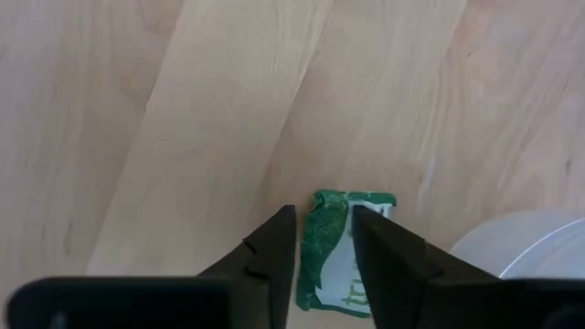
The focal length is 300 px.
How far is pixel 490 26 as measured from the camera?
0.109m

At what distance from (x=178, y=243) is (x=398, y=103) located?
3.69 inches

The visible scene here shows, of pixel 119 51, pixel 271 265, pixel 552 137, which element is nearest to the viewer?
pixel 271 265

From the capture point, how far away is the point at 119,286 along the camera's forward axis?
0.115 ft

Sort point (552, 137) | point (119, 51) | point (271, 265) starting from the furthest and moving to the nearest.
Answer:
point (552, 137)
point (119, 51)
point (271, 265)

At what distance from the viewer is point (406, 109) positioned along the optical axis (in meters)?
0.108

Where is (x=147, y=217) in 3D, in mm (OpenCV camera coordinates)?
(-51, 18, 102)

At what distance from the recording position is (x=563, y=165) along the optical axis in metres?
0.118

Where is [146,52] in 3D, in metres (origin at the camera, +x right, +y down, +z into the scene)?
(-0.048, -0.037, 0.097)

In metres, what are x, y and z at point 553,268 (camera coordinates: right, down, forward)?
(0.105, 0.041, 0.118)

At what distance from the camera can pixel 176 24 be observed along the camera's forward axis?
9.7 centimetres

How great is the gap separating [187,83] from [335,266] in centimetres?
7.9

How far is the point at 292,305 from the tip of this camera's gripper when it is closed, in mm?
35

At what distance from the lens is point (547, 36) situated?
11.2 cm

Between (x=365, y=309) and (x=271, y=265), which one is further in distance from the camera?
(x=365, y=309)

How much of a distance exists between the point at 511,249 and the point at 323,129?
8.7 cm

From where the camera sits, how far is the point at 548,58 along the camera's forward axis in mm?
113

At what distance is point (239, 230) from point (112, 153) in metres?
0.050

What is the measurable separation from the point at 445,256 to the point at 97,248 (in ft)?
0.355

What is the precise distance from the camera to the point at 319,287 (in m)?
0.101

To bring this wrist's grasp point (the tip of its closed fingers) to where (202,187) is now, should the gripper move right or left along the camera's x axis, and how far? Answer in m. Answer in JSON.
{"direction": "left", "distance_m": 0.042}

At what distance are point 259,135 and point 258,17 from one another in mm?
40

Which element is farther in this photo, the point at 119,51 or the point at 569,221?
the point at 569,221

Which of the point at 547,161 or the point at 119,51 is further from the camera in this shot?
the point at 547,161

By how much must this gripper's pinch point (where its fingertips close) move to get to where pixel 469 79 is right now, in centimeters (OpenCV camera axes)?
(5.5, -5.1, 0.1)

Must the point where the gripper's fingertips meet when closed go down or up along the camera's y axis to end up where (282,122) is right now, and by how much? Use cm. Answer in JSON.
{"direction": "up", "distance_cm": 3.4}

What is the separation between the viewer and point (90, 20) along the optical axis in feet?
0.309
